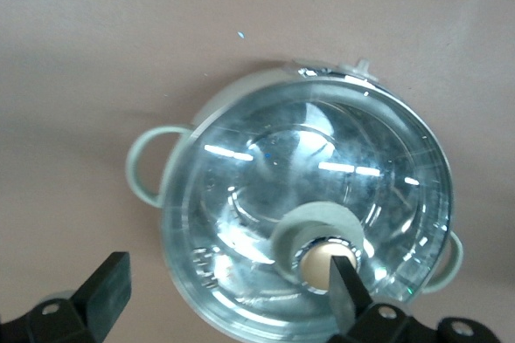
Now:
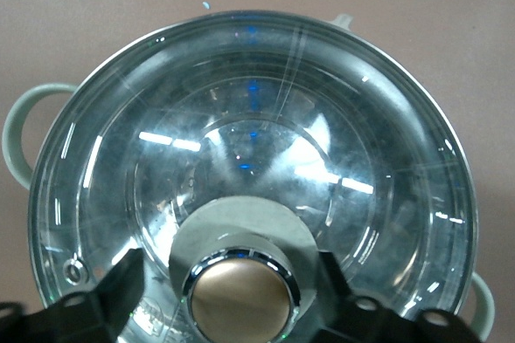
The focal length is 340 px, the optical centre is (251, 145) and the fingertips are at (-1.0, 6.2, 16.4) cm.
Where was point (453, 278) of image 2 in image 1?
[439, 233]
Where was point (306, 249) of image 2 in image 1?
[355, 229]
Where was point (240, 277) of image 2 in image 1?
[330, 252]
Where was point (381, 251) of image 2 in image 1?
[385, 216]
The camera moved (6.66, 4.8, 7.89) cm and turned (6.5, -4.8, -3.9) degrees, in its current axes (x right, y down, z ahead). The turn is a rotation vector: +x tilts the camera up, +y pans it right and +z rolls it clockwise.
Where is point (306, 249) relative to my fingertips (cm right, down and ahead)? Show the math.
Match in image 1: (355, 229)
Lens distortion: small
Corrected for the turn = (355, 229) rotated by (-6.5, 4.8, 3.9) degrees = (384, 283)
Parallax in x = 384 − 306 = 78 px
Pixels from centre = 384 − 251 = 133 px
Depth = (focal length × move right − pixels from centre × move ahead) ÷ parallax = (340 × 6.66 − 133 × 7.89) ÷ 78 = (2264.4 − 1049.37) ÷ 78 = 1215.03 ÷ 78 = 15.6 cm
Right of the camera = (x − centre x) × depth ÷ focal length = (306 − 251) × 15.6 ÷ 340 = 2.5 cm
Down from the camera = (y − centre y) × depth ÷ focal length = (249 − 145) × 15.6 ÷ 340 = 4.8 cm
From the fingertips = (right, down, depth) − fingertips = (2.5, 4.8, 15.6) − (-1.0, 6.2, 16.4) = (3.5, -1.4, -0.8) cm
Would the fingertips close on that exact spot? maybe
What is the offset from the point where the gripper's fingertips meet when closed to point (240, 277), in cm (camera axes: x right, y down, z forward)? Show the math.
Match in image 1: (330, 252)
Lens distortion: small
Corrected for the turn = (330, 252) rotated by (-6.5, 4.8, 3.9) degrees = (356, 306)
Parallax in x = 356 − 240 = 116 px
Pixels from centre = 356 − 251 = 105 px
Depth = (focal length × move right − pixels from centre × move ahead) ÷ parallax = (340 × 6.66 − 105 × 7.89) ÷ 116 = (2264.4 − 828.45) ÷ 116 = 1435.95 ÷ 116 = 12.4 cm
Right of the camera = (x − centre x) × depth ÷ focal length = (240 − 251) × 12.4 ÷ 340 = -0.4 cm
Down from the camera = (y − centre y) × depth ÷ focal length = (277 − 145) × 12.4 ÷ 340 = 4.8 cm
From the fingertips = (right, down, depth) − fingertips = (-0.4, 4.8, 12.4) − (-1.0, 6.2, 16.4) = (0.6, -1.4, -4.0) cm
Would the fingertips close on that exact spot? maybe
